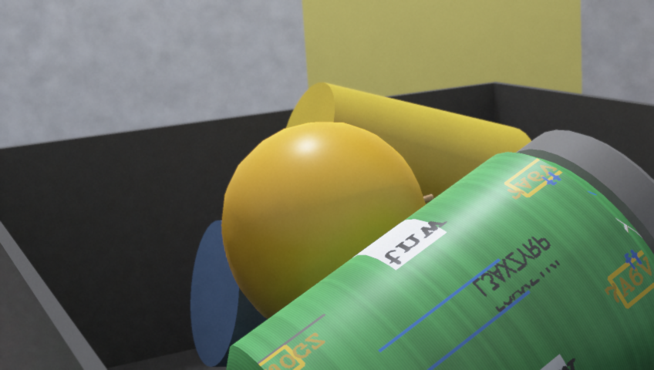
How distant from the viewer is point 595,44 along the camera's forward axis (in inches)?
112.33

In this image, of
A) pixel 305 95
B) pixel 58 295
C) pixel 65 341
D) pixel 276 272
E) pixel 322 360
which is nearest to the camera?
pixel 65 341

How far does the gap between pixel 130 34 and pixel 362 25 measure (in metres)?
1.583

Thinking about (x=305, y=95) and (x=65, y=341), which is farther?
(x=305, y=95)

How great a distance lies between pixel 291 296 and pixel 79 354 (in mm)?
145

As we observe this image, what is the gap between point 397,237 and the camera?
11.84 inches

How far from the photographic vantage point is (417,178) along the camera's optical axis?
0.441 metres

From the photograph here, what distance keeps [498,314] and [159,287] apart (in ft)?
0.935

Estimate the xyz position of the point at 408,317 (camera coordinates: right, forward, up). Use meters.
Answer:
(0.021, 0.274, -0.035)

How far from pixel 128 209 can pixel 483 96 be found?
210 millimetres

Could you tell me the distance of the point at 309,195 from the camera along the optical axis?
35.0 cm

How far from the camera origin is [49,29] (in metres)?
2.936

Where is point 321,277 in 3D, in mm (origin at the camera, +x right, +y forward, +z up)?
(-2, 350, -31)

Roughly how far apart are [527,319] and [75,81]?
9.242 feet

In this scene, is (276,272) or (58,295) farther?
(58,295)

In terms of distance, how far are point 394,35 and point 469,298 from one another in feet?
4.008

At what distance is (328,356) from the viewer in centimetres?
27.0

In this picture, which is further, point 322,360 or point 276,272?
point 276,272

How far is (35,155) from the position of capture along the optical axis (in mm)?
490

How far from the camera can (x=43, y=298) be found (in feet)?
0.840

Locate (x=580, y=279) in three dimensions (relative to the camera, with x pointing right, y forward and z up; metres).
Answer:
(0.068, 0.279, -0.025)

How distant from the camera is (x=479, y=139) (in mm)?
457

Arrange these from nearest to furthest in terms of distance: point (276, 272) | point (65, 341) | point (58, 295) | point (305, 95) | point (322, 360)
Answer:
point (65, 341)
point (322, 360)
point (276, 272)
point (305, 95)
point (58, 295)
